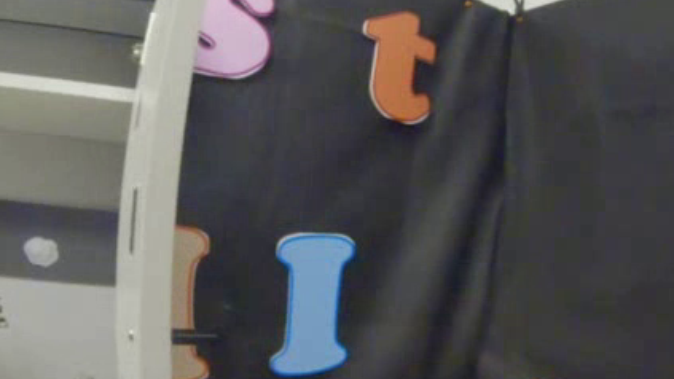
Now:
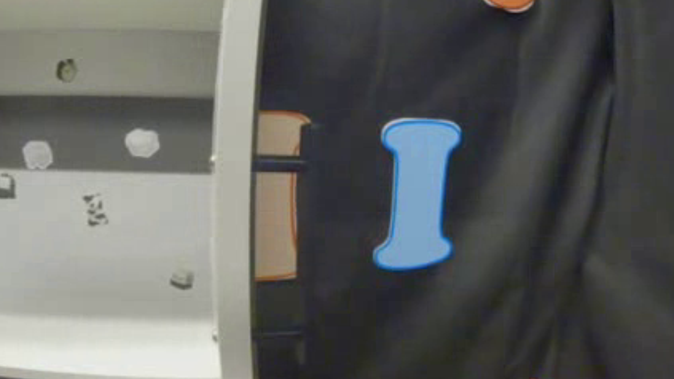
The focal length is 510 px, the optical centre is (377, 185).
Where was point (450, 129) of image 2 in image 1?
[343, 243]
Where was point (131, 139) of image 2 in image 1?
[30, 246]
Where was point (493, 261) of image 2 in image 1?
[388, 364]
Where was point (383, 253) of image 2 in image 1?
[279, 361]
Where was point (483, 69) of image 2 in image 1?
[377, 182]
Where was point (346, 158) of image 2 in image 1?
[242, 272]
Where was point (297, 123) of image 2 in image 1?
[195, 237]
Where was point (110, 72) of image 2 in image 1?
[11, 175]
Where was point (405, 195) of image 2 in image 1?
[300, 306]
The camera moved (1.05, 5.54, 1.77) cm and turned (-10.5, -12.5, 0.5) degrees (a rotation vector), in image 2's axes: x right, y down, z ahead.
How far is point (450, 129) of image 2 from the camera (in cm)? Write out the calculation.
In image 1: (343, 243)
Lens distortion: too large to triangulate
Depth ≈ 91.6 cm
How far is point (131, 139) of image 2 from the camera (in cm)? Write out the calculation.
In image 1: (30, 246)
Lens distortion: too large to triangulate
Depth ≈ 66.3 cm
